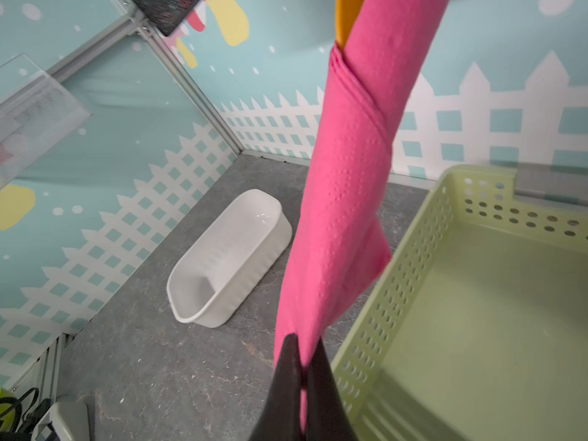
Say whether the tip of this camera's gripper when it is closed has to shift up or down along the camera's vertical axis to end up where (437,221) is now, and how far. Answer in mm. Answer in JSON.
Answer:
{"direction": "up", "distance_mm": 47}

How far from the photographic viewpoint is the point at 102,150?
27.09 inches

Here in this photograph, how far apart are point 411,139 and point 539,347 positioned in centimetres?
28.0

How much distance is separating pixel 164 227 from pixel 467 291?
84.2 centimetres

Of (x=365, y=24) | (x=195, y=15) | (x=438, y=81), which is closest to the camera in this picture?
(x=365, y=24)

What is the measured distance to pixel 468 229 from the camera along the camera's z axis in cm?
30.6

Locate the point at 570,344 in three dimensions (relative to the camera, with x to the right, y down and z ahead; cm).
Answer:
(24.1, 10.1, 20.9)

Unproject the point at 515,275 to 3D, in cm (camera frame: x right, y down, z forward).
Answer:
(23.6, 5.5, 25.6)

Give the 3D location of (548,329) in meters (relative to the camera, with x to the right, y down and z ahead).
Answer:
(0.235, 0.094, 0.221)

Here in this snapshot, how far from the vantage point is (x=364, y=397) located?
0.262 metres

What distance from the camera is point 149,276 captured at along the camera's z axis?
2.197 ft

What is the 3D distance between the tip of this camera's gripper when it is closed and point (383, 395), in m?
0.222

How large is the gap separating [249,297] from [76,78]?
2.198 feet

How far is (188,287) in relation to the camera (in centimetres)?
49.8

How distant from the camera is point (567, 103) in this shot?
0.220 metres

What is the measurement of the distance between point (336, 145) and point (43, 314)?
3.190 ft

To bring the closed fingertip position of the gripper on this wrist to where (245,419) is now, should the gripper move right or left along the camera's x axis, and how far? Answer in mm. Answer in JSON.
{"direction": "left", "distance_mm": 64}

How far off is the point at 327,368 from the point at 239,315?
0.387 meters

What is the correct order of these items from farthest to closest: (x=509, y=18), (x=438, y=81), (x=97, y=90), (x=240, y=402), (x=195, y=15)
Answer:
(x=97, y=90) > (x=195, y=15) > (x=240, y=402) > (x=438, y=81) > (x=509, y=18)

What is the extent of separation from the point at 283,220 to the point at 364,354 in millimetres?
241

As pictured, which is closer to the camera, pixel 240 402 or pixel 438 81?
pixel 438 81

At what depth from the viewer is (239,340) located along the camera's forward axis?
1.315 ft

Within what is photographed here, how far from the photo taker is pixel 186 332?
0.476 metres

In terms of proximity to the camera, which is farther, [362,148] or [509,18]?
[509,18]

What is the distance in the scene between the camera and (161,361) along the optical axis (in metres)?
0.464

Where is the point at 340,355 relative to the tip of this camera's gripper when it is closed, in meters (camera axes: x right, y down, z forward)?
(0.039, 0.066, 0.127)

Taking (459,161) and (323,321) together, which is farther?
(459,161)
